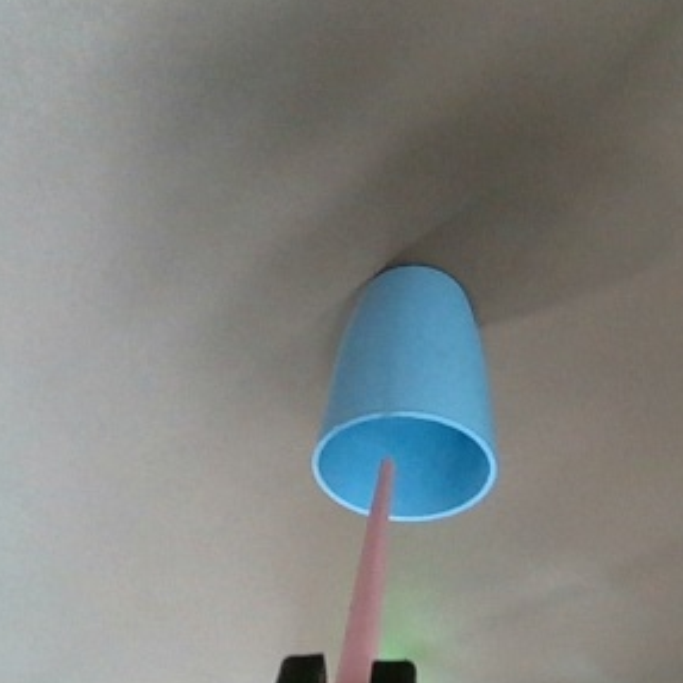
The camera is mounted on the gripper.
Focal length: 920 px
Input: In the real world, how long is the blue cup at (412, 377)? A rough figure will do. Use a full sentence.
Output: The object referred to as the blue cup at (412, 377) is roughly 11 centimetres long.
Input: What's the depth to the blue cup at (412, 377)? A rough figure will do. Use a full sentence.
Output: The blue cup at (412, 377) appears at a camera distance of 38 centimetres.
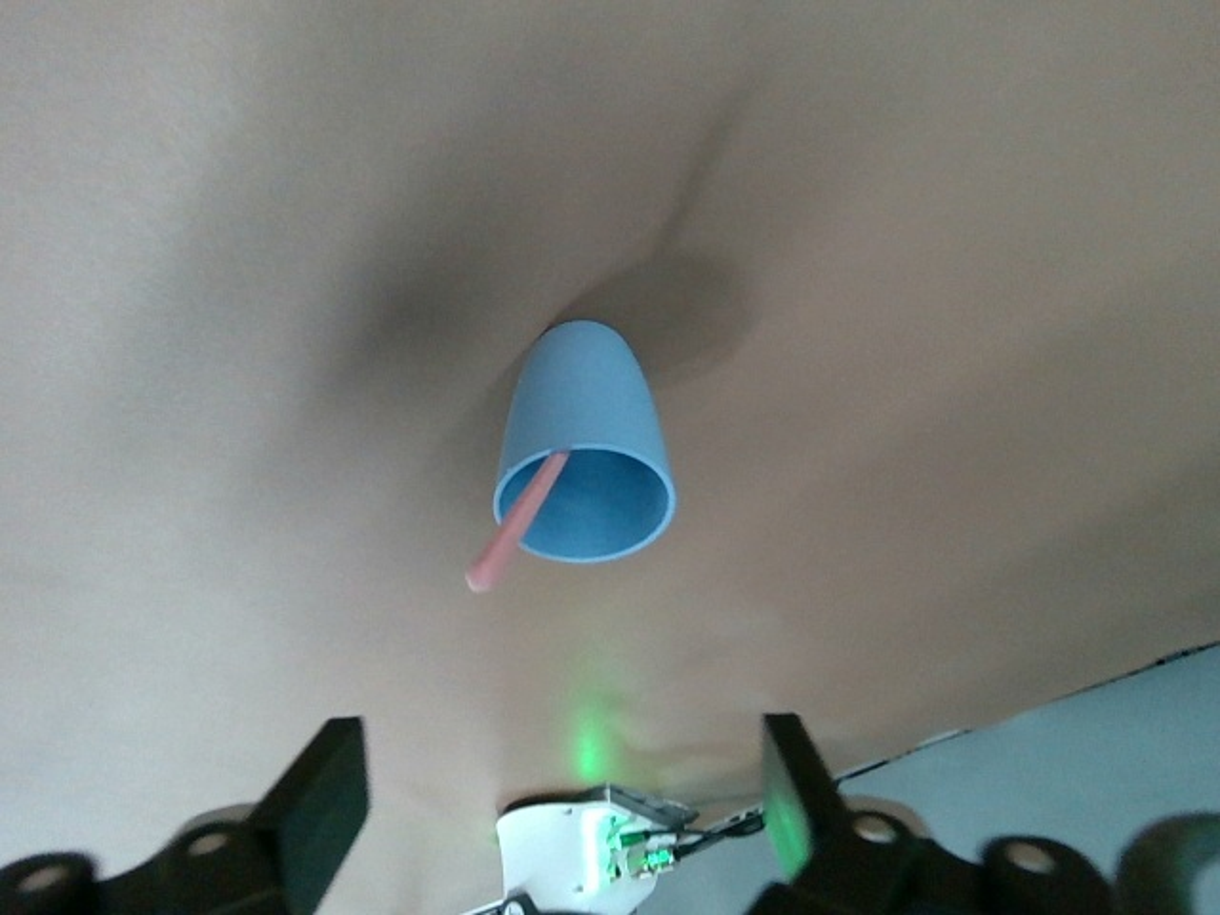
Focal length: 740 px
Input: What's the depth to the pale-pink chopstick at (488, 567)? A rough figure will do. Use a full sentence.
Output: The pale-pink chopstick at (488, 567) appears at a camera distance of 28 centimetres.
